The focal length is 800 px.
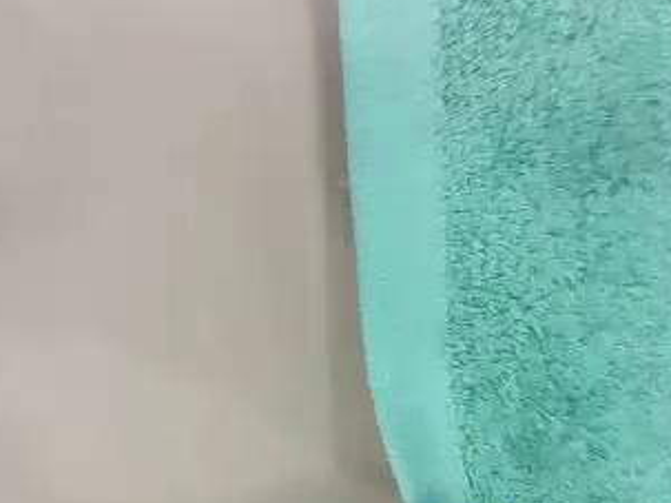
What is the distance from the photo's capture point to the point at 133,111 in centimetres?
15.6

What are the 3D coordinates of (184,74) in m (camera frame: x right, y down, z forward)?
(-0.030, -0.035, 0.153)

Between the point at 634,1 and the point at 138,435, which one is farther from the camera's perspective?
the point at 138,435

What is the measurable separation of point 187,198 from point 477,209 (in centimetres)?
5.7

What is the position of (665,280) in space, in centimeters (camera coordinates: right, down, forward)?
(6.7, 0.5, 15.4)

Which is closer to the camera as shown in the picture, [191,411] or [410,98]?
[410,98]

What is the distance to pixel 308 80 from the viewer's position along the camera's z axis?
151 mm

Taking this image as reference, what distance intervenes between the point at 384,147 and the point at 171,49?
4.6 centimetres

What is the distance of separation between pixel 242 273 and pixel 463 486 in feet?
0.217

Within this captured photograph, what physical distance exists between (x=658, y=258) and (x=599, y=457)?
0.047m

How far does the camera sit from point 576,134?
5.82 inches

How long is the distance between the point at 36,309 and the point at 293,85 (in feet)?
0.242

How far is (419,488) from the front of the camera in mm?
168

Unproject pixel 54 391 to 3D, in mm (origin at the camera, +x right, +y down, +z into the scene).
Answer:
(-65, 30, 175)

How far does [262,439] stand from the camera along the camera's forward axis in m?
0.173

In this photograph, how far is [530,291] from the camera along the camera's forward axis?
0.157 meters

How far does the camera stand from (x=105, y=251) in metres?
0.164

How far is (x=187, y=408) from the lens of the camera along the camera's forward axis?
0.173m

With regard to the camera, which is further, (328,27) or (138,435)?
(138,435)

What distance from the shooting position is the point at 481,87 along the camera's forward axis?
14.8 centimetres

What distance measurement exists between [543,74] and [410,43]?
0.025 meters
